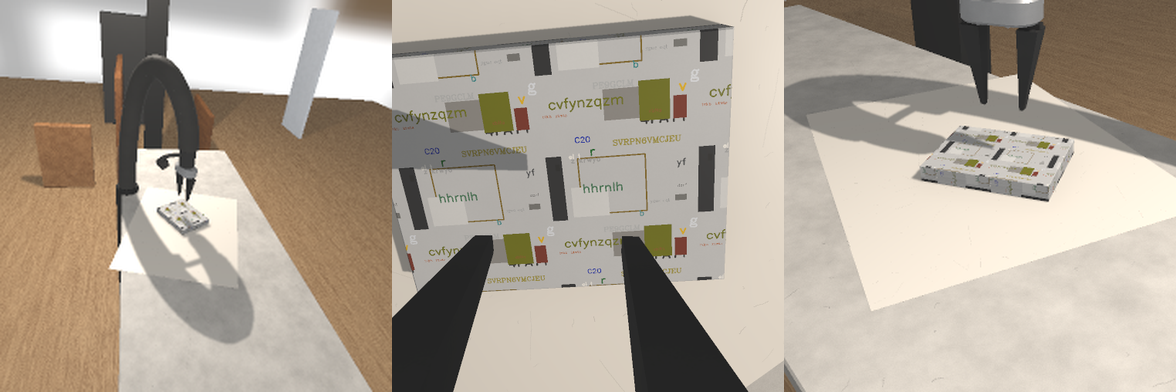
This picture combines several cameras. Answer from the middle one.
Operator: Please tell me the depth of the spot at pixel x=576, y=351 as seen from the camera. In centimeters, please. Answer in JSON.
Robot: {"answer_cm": 28.1}
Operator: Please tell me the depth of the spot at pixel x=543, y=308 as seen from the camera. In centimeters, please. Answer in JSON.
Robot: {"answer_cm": 26.8}
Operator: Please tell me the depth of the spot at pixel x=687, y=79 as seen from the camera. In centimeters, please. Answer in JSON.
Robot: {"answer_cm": 19.3}
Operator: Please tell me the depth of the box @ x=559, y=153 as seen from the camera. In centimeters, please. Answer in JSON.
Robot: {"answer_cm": 20.8}
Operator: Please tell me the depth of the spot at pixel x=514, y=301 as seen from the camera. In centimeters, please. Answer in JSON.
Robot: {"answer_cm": 26.7}
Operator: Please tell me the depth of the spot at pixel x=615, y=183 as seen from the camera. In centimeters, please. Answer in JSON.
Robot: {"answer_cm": 21.3}
